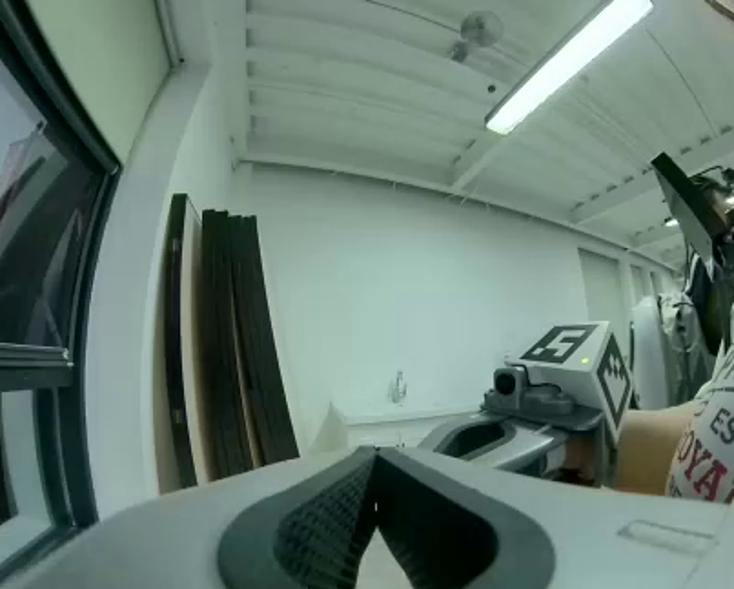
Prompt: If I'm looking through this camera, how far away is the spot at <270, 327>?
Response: 1.08m, roughly.

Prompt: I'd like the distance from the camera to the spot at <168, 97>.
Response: 1.00m or so.

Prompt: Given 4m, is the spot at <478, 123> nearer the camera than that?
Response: yes

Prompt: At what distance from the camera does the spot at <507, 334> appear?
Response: Its depth is about 2.44m.

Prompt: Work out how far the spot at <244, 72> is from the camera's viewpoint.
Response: The depth is 1.43m.

